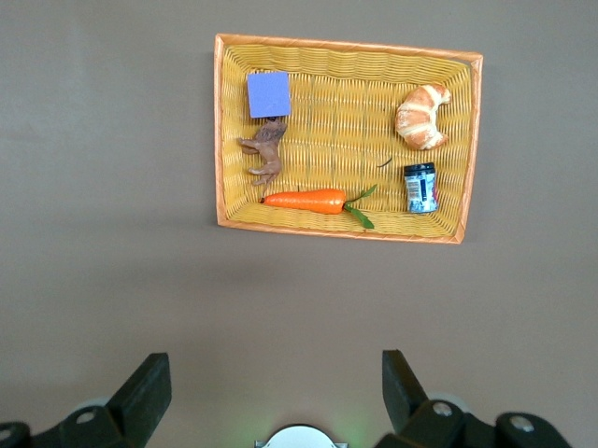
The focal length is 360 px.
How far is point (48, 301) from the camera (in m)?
0.655
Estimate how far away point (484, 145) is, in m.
0.601
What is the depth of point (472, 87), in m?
0.535
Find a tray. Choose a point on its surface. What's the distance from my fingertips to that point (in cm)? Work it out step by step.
Where the fingertips would meet: pixel (277, 356), depth ≈ 16.4 cm
Tray: pixel (336, 121), depth ≈ 59.6 cm
Forward = object depth - fingertip depth = 59.6 - 16.4 = 43.2 cm
Right of the fingertips ≈ 7.0 cm
Down from the fingertips ≈ -23.1 cm
Distance = √(forward² + right² + down²) = √(43.2² + 7.0² + (-23.1)²) = 49.5 cm
